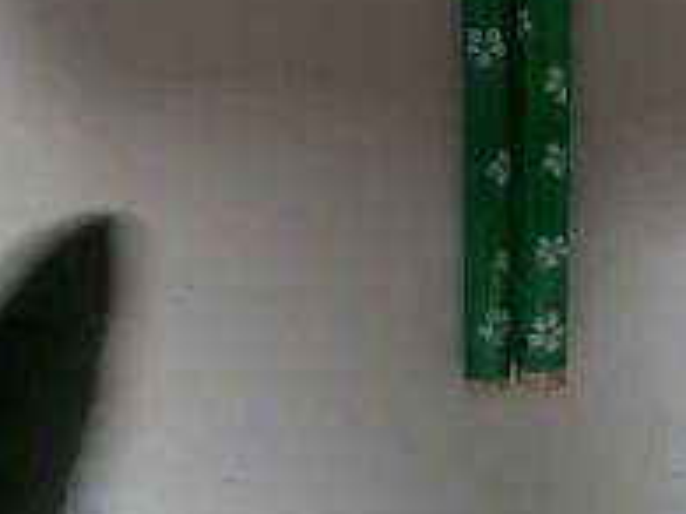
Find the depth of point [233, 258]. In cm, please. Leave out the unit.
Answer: 15.0
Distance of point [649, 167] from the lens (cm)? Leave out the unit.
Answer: 13.8
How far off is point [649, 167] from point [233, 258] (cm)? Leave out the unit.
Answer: 5.4
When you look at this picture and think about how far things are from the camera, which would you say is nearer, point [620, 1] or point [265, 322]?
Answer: point [620, 1]
